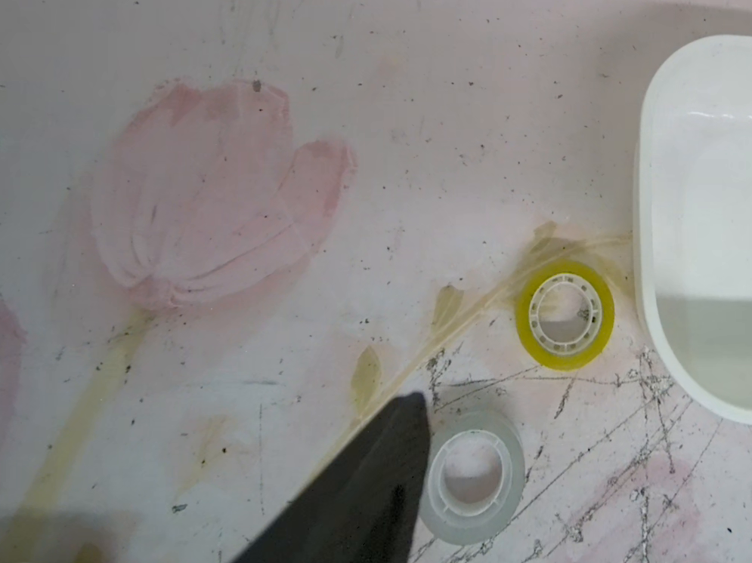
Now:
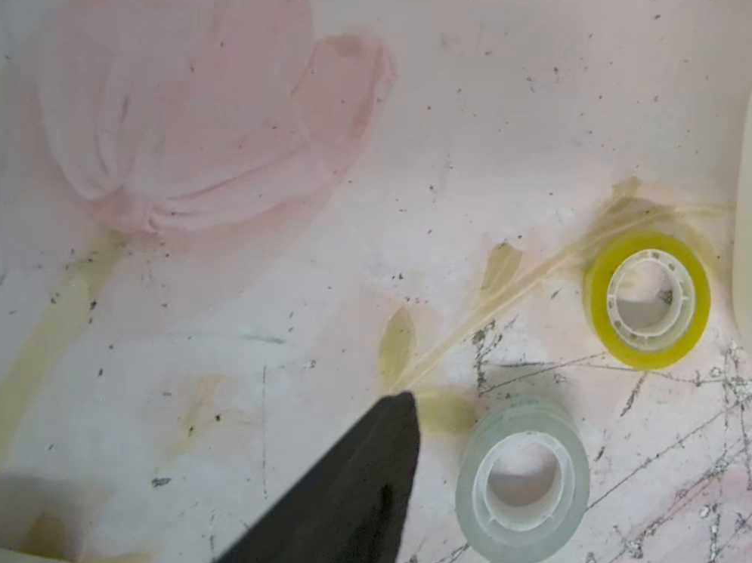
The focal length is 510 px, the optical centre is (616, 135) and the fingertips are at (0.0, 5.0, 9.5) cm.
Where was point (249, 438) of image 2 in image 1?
[249, 465]
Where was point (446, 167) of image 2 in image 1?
[399, 231]
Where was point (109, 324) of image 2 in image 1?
[140, 383]
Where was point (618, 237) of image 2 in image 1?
[541, 270]
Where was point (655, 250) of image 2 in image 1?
[567, 274]
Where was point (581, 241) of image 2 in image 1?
[511, 276]
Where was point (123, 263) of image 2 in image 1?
[151, 333]
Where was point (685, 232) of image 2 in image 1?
[596, 260]
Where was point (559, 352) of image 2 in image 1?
[499, 369]
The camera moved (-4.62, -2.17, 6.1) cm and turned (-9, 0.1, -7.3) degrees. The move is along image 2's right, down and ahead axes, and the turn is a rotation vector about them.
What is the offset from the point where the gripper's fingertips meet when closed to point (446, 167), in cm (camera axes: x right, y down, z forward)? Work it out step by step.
Same point in image 1: (399, 231)
Lens distortion: small
Corrected for the turn = (399, 231) rotated by (9, -0.1, 7.3) degrees = (395, 122)
Disparity in x = 395 - 446 = -51 px
Pixels from centre = 395 - 616 = -221 px
Depth = (focal length × move right - pixels from centre × move ahead) / disparity = (510 × (-4.62) - (-221) × 6.1) / (-51) = (-2356.2 - (-1348.1)) / (-51) = -1008.1 / (-51) = 19.8 cm
Right of the camera = (x - centre x) × depth / focal length = (446 - 616) × 19.8 / 510 = -6.6 cm
Down from the camera = (y - centre y) × depth / focal length = (167 - 135) × 19.8 / 510 = 1.2 cm
Offset = (right, down, depth) - fingertips = (-6.6, 1.2, 19.8) - (0.0, 5.0, 9.5) = (-6.6, -3.8, 10.3) cm
Would the fingertips close on that exact spot? no
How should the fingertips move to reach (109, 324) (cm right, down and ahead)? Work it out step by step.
Same point in image 1: (140, 383)
Lens distortion: small, but non-square pixels can throw off triangulation
Depth by eye ≈ 17.1 cm
Right of the camera ≈ -17.0 cm
Down from the camera ≈ 6.0 cm
Offset = (right, down, depth) - fingertips = (-17.0, 6.0, 17.1) - (0.0, 5.0, 9.5) = (-17.0, 1.0, 7.6) cm
Would the fingertips close on that exact spot? no
